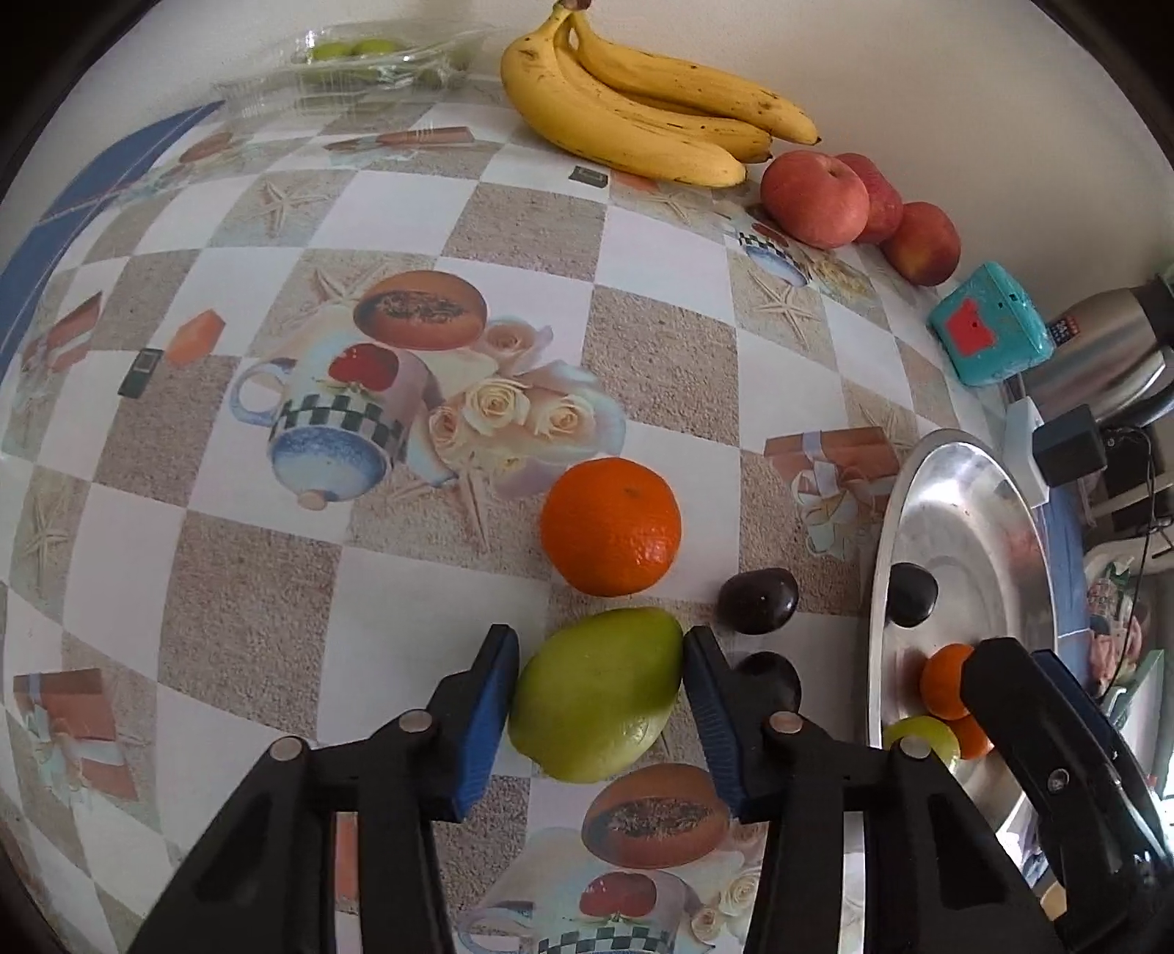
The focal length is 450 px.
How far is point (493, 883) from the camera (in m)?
0.104
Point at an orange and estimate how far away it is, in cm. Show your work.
Pixel: (609, 521)
Edges: (541, 533), (680, 521)
Apparent size = √((680 − 541)² + (533 − 521)²) = 140 px
Actual size ≈ 3.8 cm
Distance from the camera = focal length × actual size / apparent size = 450 × 3.8 / 140 = 12.2 cm
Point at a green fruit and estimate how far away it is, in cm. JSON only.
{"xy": [596, 693], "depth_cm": 10.1}
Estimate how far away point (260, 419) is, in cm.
12.4
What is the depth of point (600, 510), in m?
0.115
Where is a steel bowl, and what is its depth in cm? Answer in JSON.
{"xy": [955, 518], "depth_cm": 20.4}
